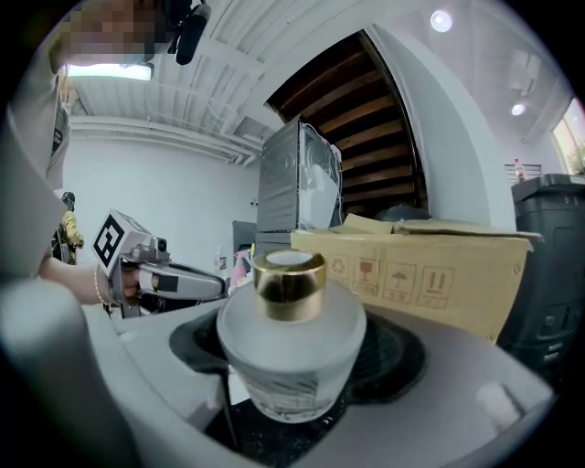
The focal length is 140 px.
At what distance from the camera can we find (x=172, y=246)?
168.9 centimetres

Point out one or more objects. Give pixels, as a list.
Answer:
- bottle [291,338]

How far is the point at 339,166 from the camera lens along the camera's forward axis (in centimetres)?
117.4

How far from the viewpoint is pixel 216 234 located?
7.125 ft

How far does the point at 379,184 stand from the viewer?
1749 millimetres

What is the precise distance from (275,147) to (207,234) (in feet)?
5.937

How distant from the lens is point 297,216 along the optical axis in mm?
814

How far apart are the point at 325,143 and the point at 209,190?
2.032 m

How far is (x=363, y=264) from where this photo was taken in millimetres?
243

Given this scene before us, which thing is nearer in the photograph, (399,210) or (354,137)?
(399,210)

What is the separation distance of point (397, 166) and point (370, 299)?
1955mm

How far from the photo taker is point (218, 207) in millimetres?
2212

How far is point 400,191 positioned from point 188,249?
324.9cm

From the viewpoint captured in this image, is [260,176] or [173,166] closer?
[260,176]

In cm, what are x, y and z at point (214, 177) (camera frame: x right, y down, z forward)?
(-141.5, -97.4, 216.8)

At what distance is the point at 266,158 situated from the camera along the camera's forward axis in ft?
3.627

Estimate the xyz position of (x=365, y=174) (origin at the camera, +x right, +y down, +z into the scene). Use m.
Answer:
(1.019, -0.837, 1.768)

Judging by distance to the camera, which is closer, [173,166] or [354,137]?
[354,137]
